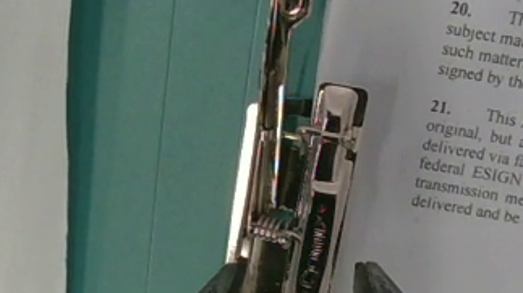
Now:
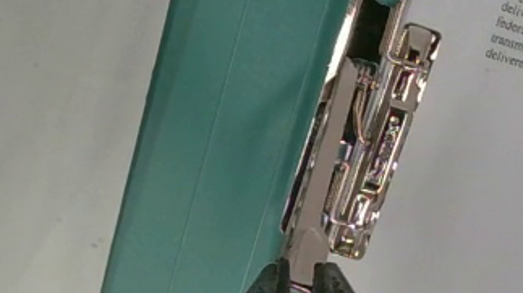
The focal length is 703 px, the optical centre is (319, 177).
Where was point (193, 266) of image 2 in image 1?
out of view
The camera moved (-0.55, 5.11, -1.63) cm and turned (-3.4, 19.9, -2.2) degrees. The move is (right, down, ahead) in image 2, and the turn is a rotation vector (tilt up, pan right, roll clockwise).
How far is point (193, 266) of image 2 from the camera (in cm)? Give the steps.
In image 1: out of view, so can't triangulate
Depth by eye ≈ 20.7 cm
